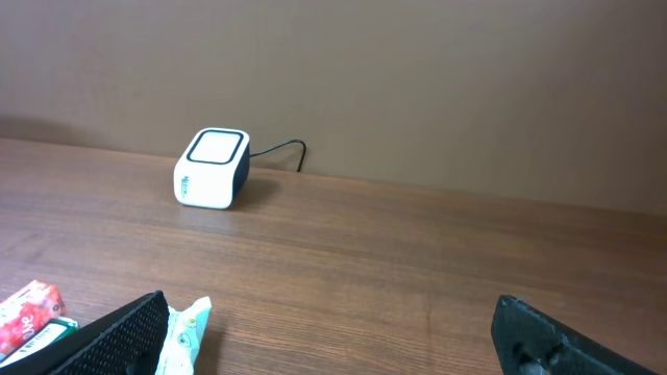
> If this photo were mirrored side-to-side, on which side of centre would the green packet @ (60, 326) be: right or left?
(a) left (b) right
b
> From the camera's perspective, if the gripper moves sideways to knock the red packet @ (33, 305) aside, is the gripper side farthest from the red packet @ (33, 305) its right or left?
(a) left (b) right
b
